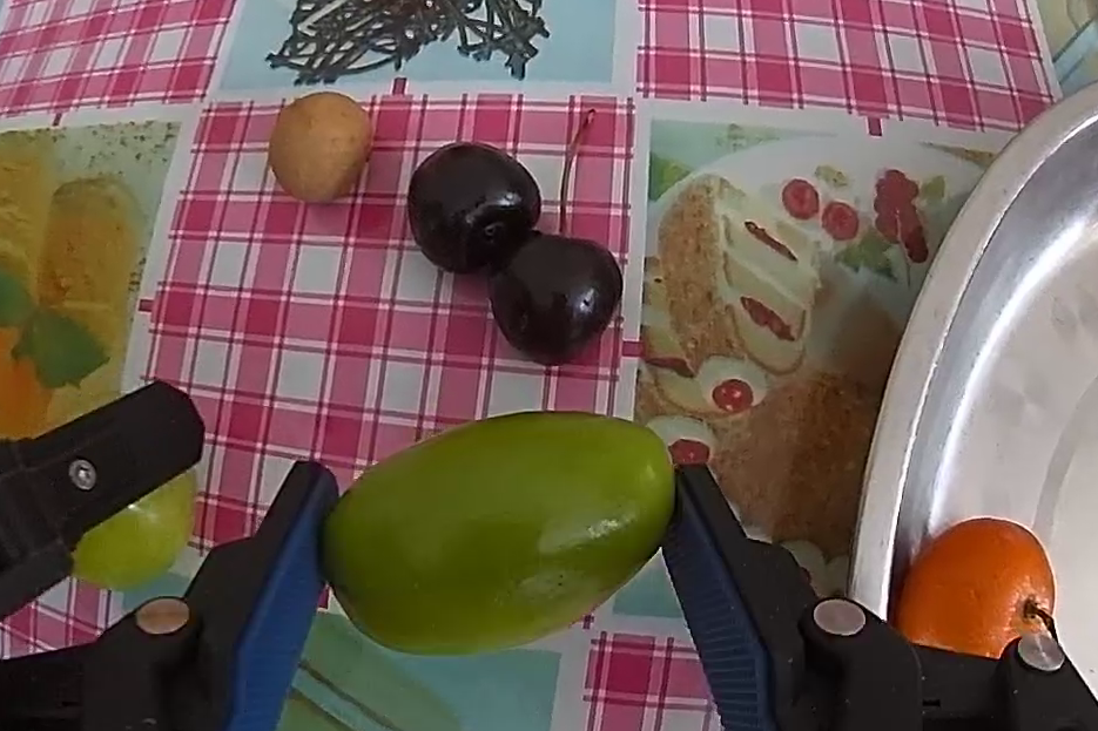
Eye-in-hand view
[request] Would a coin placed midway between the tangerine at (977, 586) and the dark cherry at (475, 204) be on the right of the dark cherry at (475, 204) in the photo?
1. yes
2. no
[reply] 1. yes
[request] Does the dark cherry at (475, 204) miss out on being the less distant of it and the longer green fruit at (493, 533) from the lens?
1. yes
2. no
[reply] 1. yes
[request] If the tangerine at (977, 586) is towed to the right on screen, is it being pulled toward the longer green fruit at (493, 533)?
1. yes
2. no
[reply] 2. no
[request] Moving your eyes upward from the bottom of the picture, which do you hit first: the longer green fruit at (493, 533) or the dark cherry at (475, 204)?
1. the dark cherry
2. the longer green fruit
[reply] 2. the longer green fruit
